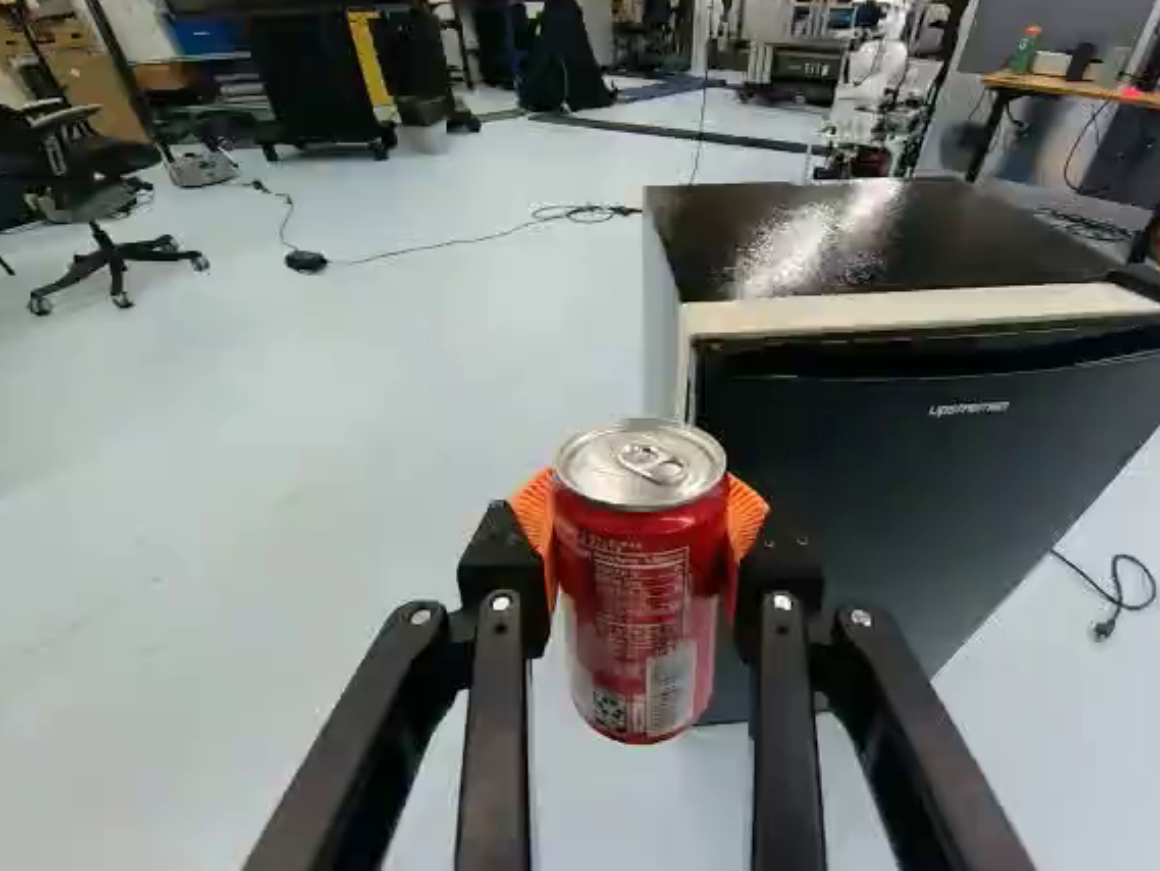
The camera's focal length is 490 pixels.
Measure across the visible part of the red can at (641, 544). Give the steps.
Physical size ≈ 11.2 cm
Opposite edges: (641, 421), (641, 741)
Size in pixels = 741 - 421 = 320 px
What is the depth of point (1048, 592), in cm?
109.2
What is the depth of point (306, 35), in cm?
315.7
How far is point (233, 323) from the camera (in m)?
1.865
